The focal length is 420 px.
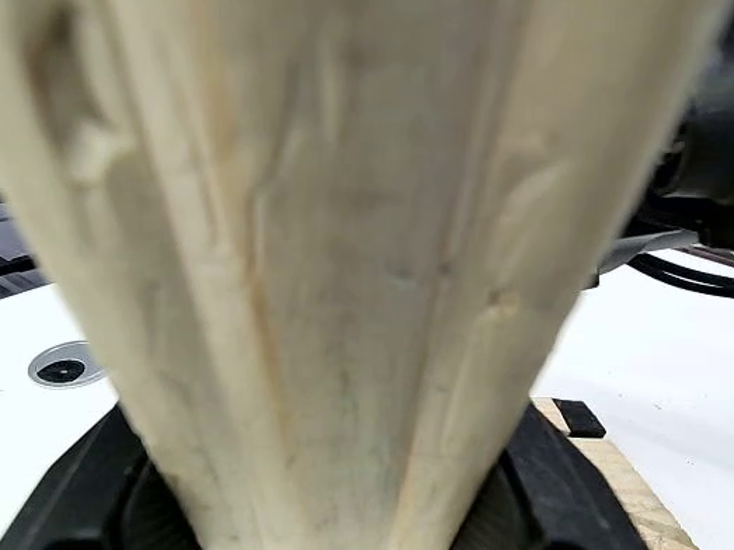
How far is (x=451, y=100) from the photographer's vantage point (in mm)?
39

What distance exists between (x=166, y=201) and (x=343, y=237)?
0.017 m

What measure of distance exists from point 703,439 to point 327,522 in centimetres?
36.6

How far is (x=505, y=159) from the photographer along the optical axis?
41 millimetres

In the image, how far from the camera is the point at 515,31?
3.7cm

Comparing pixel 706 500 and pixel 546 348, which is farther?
pixel 706 500

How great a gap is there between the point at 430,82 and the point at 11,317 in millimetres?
395

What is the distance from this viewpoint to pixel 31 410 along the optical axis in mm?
240

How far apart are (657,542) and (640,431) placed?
0.126m

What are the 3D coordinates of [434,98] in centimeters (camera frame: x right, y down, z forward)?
(0.6, -1.5, 3.8)

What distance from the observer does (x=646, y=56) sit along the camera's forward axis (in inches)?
1.52

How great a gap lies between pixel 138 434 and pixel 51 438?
23.5 cm

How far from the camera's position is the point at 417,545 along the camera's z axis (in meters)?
0.064

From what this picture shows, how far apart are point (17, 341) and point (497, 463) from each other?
357mm

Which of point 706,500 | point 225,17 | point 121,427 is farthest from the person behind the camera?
point 706,500

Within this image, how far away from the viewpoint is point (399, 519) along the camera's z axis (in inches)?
2.39

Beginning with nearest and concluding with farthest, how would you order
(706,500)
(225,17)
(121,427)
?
(225,17)
(121,427)
(706,500)

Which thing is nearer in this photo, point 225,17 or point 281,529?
point 225,17

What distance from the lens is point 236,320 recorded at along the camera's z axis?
4.5cm

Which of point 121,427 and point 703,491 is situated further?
point 703,491

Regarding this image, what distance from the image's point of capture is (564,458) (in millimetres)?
61

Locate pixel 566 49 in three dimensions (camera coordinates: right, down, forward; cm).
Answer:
(1.6, -1.8, 3.8)

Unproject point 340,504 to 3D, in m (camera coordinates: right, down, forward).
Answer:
(-0.004, 0.032, 0.058)
